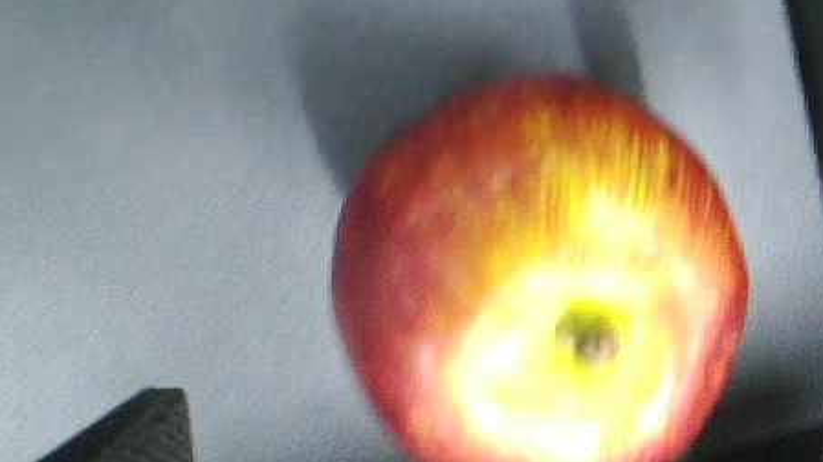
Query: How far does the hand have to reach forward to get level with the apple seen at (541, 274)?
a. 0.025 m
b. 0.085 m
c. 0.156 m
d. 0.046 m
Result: a. 0.025 m
